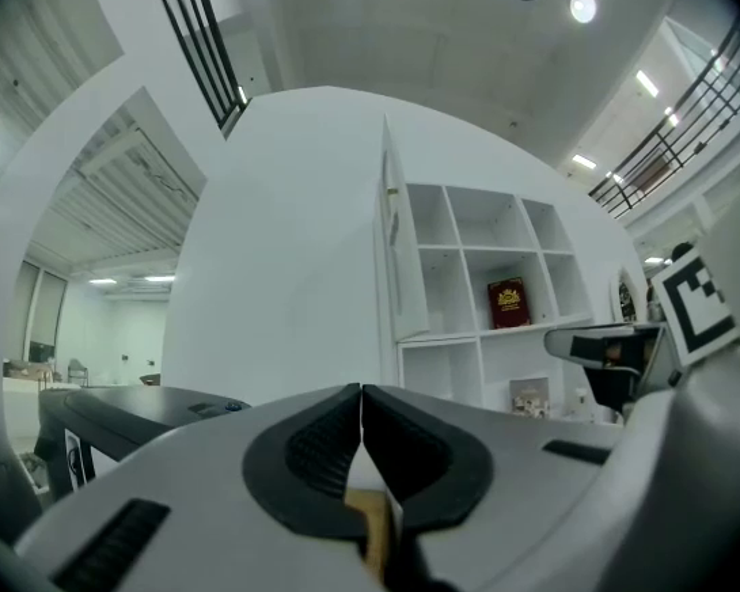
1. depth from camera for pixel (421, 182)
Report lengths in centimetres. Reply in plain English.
Pixel (421, 182) has a depth from the camera of 81.0 cm.
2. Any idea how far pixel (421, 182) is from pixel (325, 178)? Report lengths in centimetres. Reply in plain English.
Straight-line distance, pixel (421, 182) to pixel (325, 178): 63.6 cm.
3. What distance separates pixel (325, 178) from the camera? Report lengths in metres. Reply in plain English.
Relative to the camera, pixel (325, 178) sits at a depth of 1.126 m.
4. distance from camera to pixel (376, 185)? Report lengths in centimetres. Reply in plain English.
From where the picture was taken, pixel (376, 185) is about 113.3 cm away.
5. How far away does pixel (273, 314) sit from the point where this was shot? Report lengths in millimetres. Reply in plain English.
The range from the camera to pixel (273, 314) is 884 mm.
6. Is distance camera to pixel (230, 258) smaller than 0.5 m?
No.
